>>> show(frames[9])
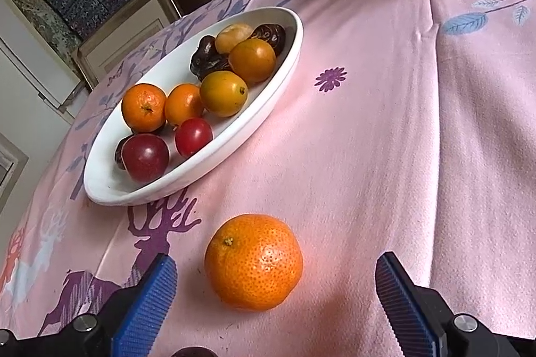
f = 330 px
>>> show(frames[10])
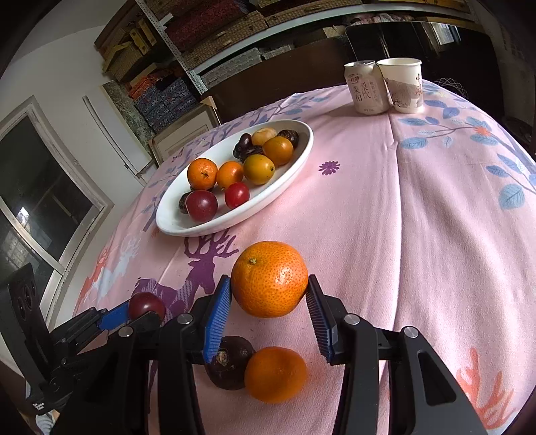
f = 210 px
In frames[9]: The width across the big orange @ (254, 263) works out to 43 millimeters.
